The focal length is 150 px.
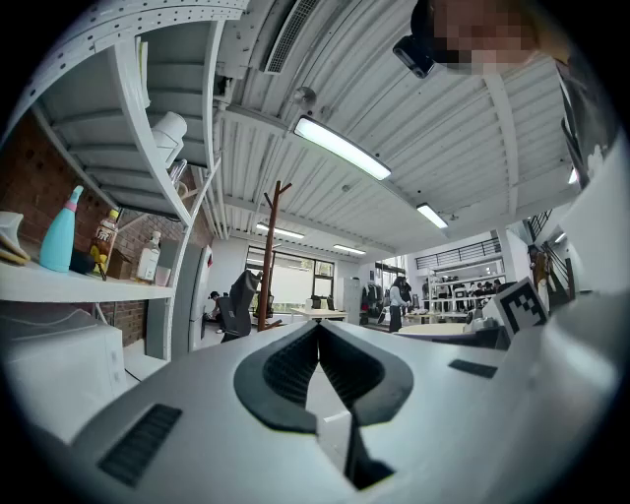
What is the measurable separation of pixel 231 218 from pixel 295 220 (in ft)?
6.083

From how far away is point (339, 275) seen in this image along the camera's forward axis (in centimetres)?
496.0

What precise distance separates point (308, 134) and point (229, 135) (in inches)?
47.85

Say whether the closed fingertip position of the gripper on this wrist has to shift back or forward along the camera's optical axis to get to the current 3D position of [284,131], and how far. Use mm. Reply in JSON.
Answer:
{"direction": "forward", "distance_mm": 1222}

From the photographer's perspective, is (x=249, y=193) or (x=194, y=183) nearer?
(x=194, y=183)

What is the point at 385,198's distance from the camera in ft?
8.435

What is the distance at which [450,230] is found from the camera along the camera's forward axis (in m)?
3.230

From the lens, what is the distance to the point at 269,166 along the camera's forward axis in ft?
6.604

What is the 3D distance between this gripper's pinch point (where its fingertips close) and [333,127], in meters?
2.025

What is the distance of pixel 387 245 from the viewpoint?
15.298 feet

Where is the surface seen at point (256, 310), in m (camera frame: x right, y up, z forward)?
(-1.733, -1.755, 3.955)

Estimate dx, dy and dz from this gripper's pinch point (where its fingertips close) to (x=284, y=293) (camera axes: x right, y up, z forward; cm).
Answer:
(-104.6, -139.9, 463.9)

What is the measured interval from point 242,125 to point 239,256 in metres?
3.692

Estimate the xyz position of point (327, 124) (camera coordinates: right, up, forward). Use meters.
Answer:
(0.127, 1.460, 1.421)

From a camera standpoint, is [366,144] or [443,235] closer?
[366,144]

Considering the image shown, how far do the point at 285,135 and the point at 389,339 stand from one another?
188.4 cm

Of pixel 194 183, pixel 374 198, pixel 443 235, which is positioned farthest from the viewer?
pixel 443 235

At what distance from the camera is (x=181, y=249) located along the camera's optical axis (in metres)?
0.684

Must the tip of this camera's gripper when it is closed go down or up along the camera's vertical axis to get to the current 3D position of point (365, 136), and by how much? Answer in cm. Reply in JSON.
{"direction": "up", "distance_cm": 144.9}

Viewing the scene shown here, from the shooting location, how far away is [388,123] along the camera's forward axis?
4.241ft

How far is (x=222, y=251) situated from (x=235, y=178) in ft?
8.482

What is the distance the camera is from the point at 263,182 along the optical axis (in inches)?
94.39

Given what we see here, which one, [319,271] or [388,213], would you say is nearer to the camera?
[388,213]

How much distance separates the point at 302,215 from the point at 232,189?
162.4 cm

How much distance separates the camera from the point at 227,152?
1790 mm

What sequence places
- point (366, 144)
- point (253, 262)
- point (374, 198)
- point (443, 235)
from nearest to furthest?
point (366, 144)
point (374, 198)
point (443, 235)
point (253, 262)

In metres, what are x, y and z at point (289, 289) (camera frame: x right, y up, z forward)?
(-0.884, -1.334, 4.826)
